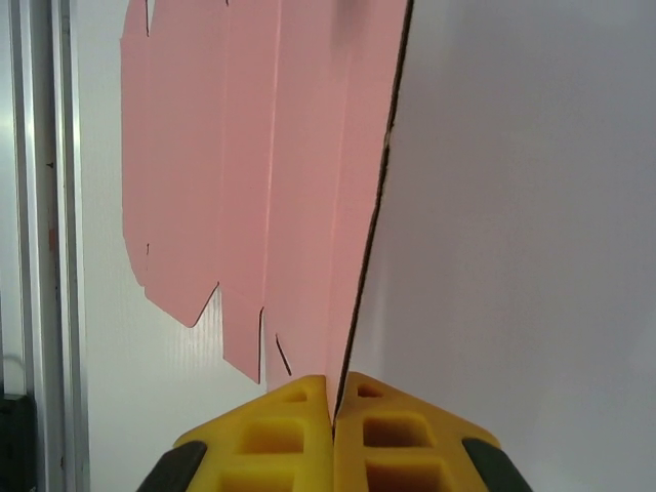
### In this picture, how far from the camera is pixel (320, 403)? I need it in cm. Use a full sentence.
The distance between the camera and pixel (320, 403) comes out to 7.7 cm.

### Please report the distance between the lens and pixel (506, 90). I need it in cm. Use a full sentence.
The camera is separated from pixel (506, 90) by 26.8 cm.

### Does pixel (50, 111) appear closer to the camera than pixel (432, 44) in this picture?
No

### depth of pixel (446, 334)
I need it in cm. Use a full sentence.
The distance between the lens and pixel (446, 334) is 28.3 cm.

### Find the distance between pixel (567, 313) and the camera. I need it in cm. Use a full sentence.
In camera coordinates, pixel (567, 313) has a depth of 27.0 cm.

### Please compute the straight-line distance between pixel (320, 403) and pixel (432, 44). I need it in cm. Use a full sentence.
As the crow flies, pixel (320, 403) to pixel (432, 44) is 26.9 cm.

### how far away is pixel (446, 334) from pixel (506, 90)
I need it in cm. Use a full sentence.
The actual distance between pixel (506, 90) and pixel (446, 334) is close to 17.2 cm.

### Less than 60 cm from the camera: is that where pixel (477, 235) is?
Yes

